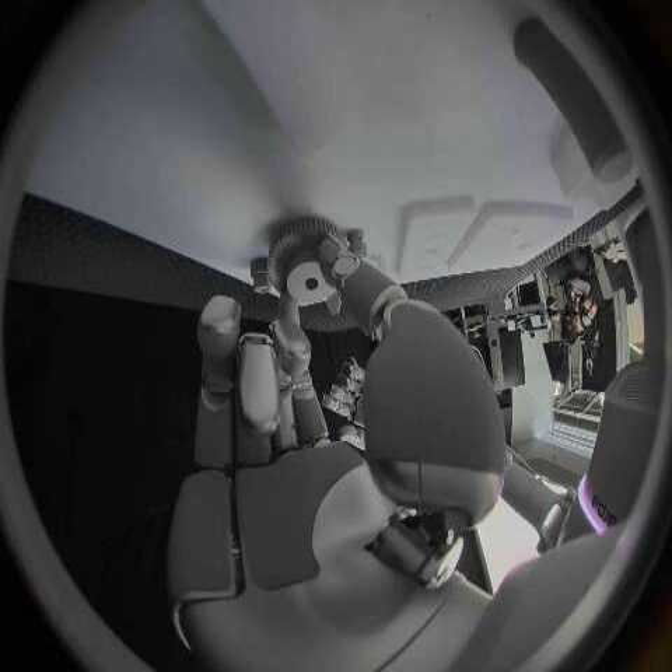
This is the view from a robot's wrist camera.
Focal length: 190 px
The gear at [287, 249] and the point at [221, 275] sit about 9.5 cm from each other.
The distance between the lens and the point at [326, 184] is 9.0 cm.
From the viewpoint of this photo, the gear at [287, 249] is 12.1 cm away.
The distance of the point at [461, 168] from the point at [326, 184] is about 7.7 cm.
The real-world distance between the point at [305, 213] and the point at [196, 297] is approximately 18.5 cm.
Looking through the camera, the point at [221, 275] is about 17.0 cm away.
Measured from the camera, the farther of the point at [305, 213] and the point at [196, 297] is the point at [196, 297].
